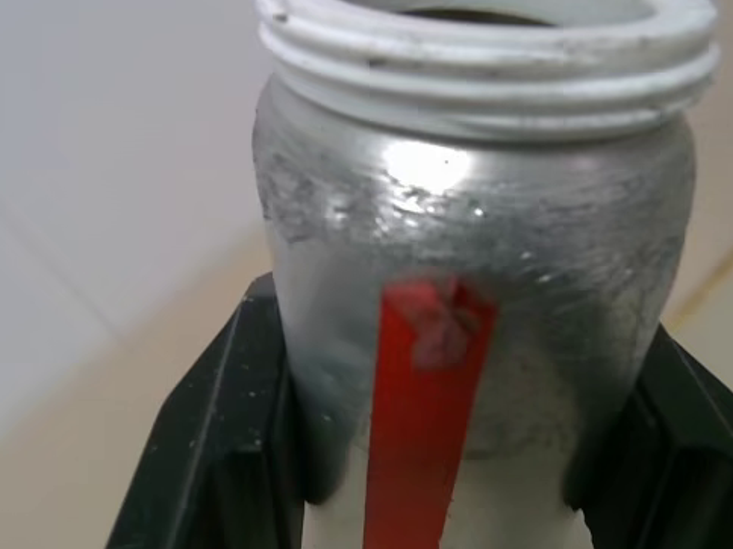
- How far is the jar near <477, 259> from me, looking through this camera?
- 5.4 cm
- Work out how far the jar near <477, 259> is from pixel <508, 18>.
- 3.1 cm
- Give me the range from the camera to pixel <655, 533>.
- 6.6 cm
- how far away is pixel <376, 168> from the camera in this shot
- 5.4 cm
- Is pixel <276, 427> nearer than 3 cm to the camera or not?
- no
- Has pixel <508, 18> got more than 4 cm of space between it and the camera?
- yes
